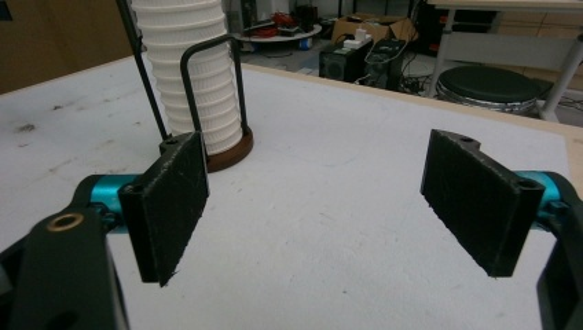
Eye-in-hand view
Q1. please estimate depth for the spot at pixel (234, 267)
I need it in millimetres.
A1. 223 millimetres

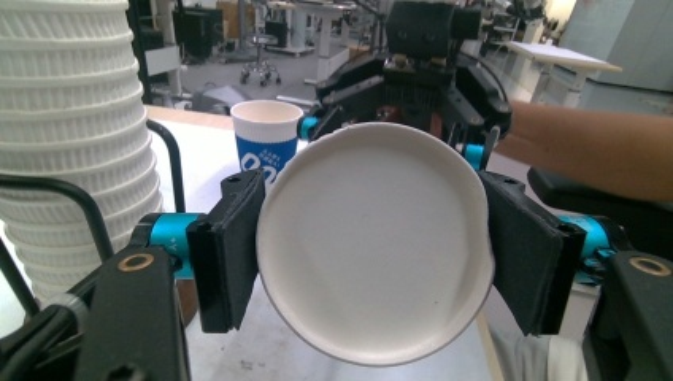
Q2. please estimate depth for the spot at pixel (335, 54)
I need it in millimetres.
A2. 2880 millimetres

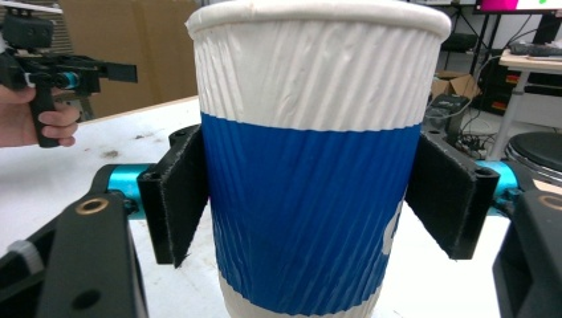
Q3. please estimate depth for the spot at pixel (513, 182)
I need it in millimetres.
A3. 76 millimetres

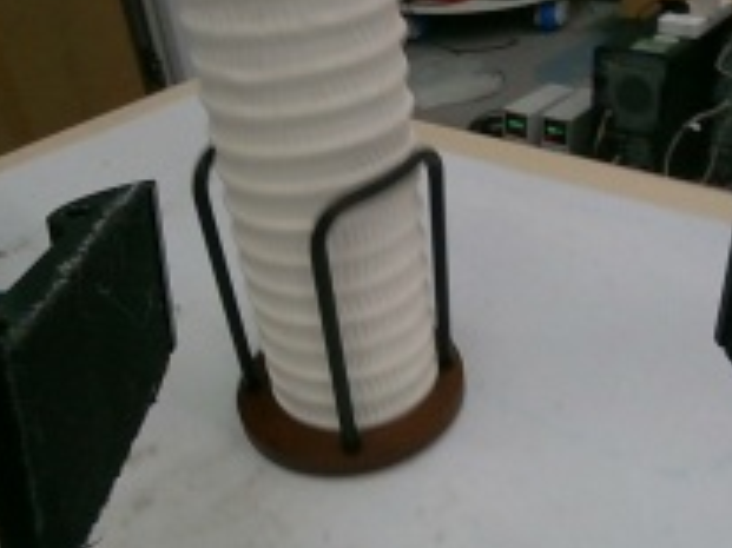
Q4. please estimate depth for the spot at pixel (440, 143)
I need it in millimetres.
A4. 600 millimetres

